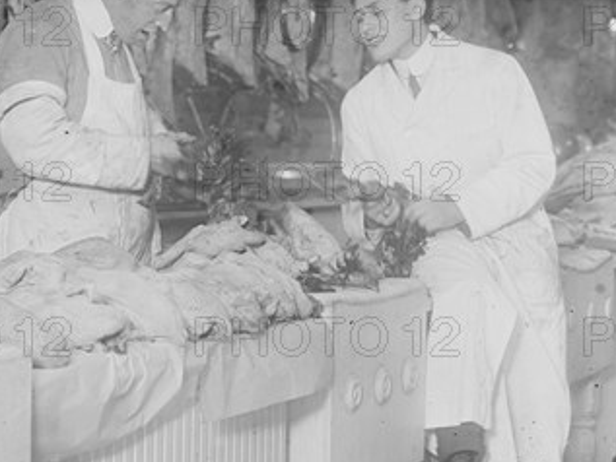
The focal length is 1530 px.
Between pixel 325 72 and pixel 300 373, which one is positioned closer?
pixel 300 373

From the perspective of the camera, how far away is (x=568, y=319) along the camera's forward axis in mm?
5288

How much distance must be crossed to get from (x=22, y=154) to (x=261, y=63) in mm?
3251

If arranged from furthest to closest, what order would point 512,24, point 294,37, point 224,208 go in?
1. point 512,24
2. point 294,37
3. point 224,208

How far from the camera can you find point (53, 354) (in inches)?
109

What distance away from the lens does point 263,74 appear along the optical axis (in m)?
7.03

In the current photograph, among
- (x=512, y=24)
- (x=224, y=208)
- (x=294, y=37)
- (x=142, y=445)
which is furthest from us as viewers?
(x=512, y=24)

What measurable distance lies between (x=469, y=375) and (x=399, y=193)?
55 cm

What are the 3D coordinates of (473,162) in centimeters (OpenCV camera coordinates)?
(49, -20, 448)

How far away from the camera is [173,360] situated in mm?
3065

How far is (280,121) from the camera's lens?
24.3 ft

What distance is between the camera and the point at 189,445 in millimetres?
3262

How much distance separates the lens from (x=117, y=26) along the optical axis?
13.1ft

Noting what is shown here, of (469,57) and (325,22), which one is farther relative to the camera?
(325,22)

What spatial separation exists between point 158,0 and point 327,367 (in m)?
1.05

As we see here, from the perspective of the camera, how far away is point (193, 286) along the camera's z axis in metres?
3.33

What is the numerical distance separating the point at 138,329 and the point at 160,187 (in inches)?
42.4

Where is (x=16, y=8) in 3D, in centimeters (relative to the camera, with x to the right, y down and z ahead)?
(-107, -81, 567)

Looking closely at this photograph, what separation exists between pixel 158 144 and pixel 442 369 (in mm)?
999

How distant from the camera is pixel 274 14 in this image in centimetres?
700

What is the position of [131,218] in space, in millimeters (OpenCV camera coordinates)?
(-460, -33, 4008)

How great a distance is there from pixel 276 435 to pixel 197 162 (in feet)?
2.42
